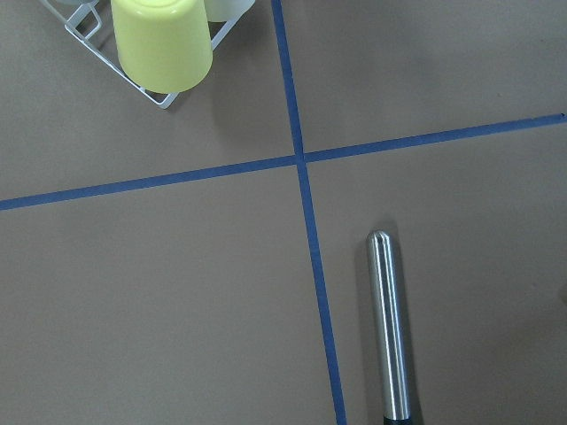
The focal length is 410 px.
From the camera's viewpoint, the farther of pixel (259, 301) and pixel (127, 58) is pixel (259, 301).
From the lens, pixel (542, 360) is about 39.5 centimeters away.
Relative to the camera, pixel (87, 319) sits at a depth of 41.0 centimeters.
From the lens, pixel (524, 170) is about 40.4 centimeters away.
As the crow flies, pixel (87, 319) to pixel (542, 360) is 44.7 centimeters.
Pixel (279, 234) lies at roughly 40.8 centimeters from the camera.
